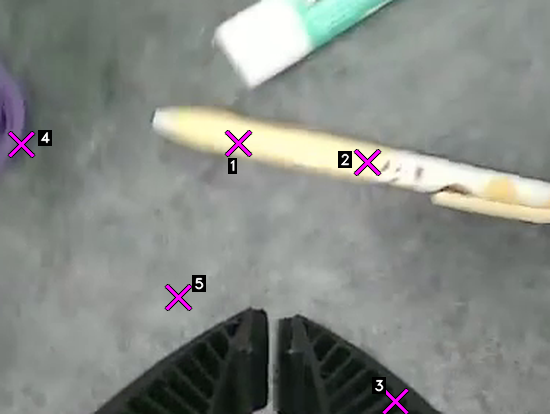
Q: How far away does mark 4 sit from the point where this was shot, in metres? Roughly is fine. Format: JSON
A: {"estimate_m": 0.21}
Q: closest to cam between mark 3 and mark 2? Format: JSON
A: {"estimate": "mark 3"}
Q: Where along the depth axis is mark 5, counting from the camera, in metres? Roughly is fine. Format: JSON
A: {"estimate_m": 0.21}
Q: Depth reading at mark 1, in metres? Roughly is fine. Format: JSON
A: {"estimate_m": 0.21}
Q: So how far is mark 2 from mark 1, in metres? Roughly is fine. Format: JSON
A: {"estimate_m": 0.04}
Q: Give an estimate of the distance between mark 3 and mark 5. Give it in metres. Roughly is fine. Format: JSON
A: {"estimate_m": 0.12}
